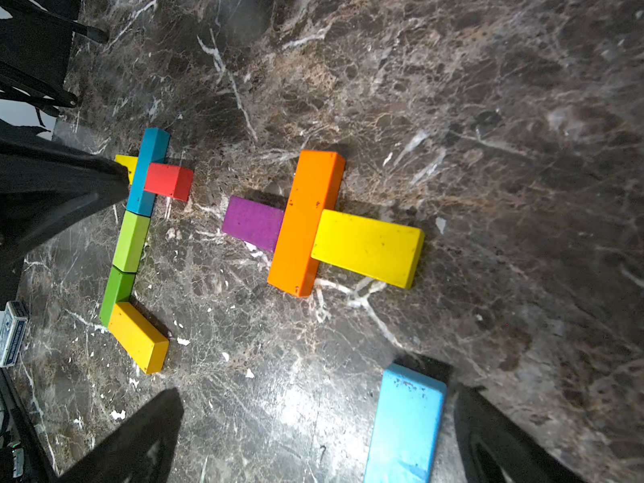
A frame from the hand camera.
the light blue block at pixel x=405, y=422 depth: 13 cm.
range offset the spot at pixel x=178, y=337 behind the spot at pixel x=356, y=404: 9 cm.
camera-to-spot at pixel x=292, y=221 distance: 18 cm.
distance camera to the spot at pixel x=624, y=146: 12 cm.
camera range to the spot at pixel x=237, y=370: 21 cm.
proximity winner the spot at pixel x=342, y=209 vs the spot at pixel x=230, y=212: The spot at pixel x=342, y=209.
